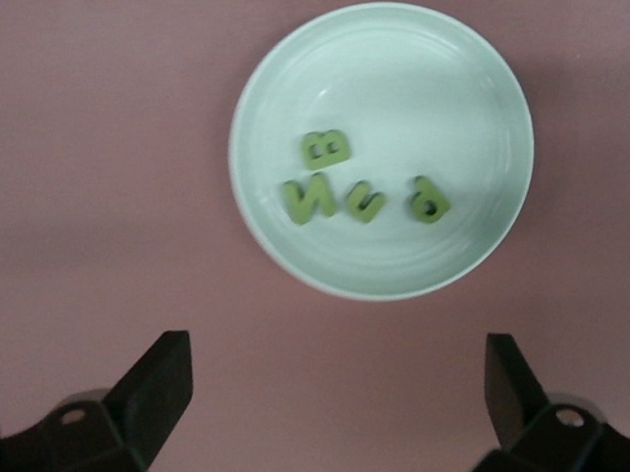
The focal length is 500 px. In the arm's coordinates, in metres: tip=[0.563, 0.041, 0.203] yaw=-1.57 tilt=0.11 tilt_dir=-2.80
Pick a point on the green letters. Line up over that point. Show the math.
Green letters: pixel (364, 188)
Where the gripper would land: (345, 207)
Gap right in the image ≈ 0.014 m
Gap up in the image ≈ 0.014 m
Image right, in the arm's axes = (cos(yaw), sin(yaw)) = (cos(-1.57), sin(-1.57)) = (0.001, -1.000)
Image up, in the arm's axes = (-sin(yaw), cos(yaw)) = (1.000, 0.001)
Move = gap right * image right + gap up * image up = 0.014 * (0.001, -1.000) + 0.014 * (1.000, 0.001) = (0.014, -0.014) m
Goal = tip + move = (0.563, 0.041) + (0.014, -0.014) = (0.577, 0.027) m
Length of the move = sqrt(0.014^2 + (-0.014)^2) = 0.01980 m
Lined up before the move (within 0.02 m)? 0.01980 < 0.02, so yes
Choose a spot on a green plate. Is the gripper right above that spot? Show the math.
Green plate: pixel (469, 75)
Where the gripper would land: (345, 207)
Gap right in the image ≈ 0.087 m
Gap up in the image ≈ 0.091 m
Image right, in the arm's axes = (cos(yaw), sin(yaw)) = (cos(-1.57), sin(-1.57)) = (0.001, -1.000)
Image up, in the arm's axes = (-sin(yaw), cos(yaw)) = (1.000, 0.001)
Move = gap right * image right + gap up * image up = 0.087 * (0.001, -1.000) + 0.091 * (1.000, 0.001) = (0.091, -0.087) m
Goal = tip + move = (0.563, 0.041) + (0.091, -0.087) = (0.654, -0.046) m
Length of the move = sqrt(0.091^2 + (-0.087)^2) = 0.126 m
Lined up (within 0.02 m)? 0.126 >= 0.02, so no
